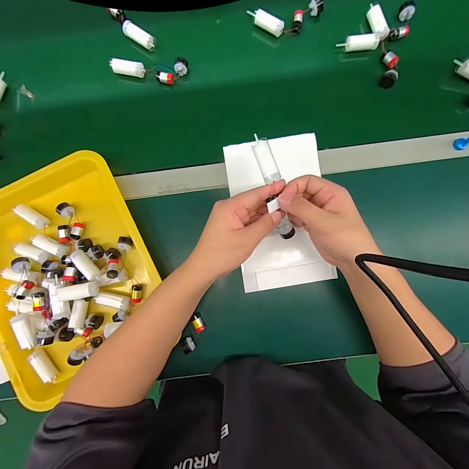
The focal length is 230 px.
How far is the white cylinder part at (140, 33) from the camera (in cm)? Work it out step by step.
Edges: (122, 24), (155, 47)
Physical size ≈ 6.7 cm
Size in the image = sqrt((155 - 122)^2 + (47 - 24)^2) = 40 px
Depth = focal length * physical size / size in the image = 230 * 6.7 / 40 = 38.5 cm
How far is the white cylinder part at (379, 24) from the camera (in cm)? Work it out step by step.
Edges: (370, 4), (384, 38)
Physical size ≈ 6.1 cm
Size in the image = sqrt((384 - 370)^2 + (38 - 4)^2) = 37 px
Depth = focal length * physical size / size in the image = 230 * 6.1 / 37 = 37.9 cm
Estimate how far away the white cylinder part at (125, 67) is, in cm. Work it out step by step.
Edges: (109, 65), (145, 71)
Physical size ≈ 6.2 cm
Size in the image = sqrt((145 - 109)^2 + (71 - 65)^2) = 36 px
Depth = focal length * physical size / size in the image = 230 * 6.2 / 36 = 39.6 cm
